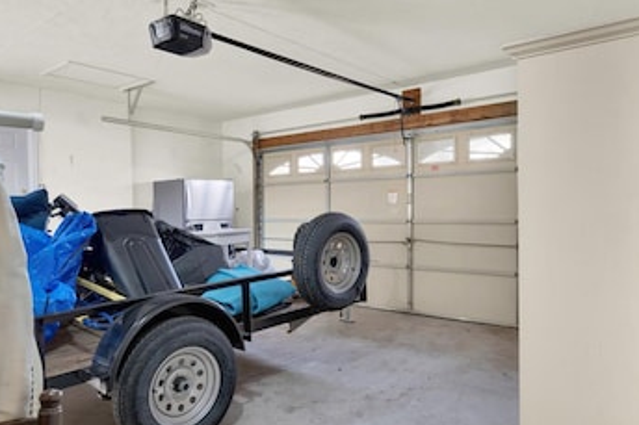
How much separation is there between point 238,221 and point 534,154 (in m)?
6.57

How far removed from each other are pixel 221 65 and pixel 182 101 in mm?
1810

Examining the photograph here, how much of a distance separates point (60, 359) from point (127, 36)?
2923mm

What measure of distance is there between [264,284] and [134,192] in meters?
4.25

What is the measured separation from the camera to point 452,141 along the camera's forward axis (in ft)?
19.9

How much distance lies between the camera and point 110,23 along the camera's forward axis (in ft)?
12.4

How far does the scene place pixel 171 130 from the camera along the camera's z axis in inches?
285

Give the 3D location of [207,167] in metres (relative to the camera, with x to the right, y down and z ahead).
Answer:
(-2.08, -0.82, 8.15)

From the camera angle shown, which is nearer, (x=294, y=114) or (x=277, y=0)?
(x=277, y=0)

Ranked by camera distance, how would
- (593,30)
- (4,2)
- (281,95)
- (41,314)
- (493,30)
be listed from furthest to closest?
(281,95), (493,30), (4,2), (41,314), (593,30)

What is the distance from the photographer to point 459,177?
599cm

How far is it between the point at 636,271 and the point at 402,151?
4.72 metres

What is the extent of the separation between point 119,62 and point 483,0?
3680mm

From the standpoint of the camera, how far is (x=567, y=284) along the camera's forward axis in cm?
200

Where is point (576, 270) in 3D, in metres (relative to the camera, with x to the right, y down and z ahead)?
(1.06, 0.24, 1.97)

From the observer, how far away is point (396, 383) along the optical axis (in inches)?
145

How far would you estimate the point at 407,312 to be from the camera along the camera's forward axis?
251 inches

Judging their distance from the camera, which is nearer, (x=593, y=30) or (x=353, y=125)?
(x=593, y=30)

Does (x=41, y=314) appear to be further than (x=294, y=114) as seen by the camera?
No

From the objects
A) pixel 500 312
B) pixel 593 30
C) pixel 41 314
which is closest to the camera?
pixel 593 30

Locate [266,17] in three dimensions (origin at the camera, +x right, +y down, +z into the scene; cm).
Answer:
(-47, -168, 385)

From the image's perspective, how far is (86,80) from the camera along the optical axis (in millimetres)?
5466

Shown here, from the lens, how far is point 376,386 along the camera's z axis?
11.8ft
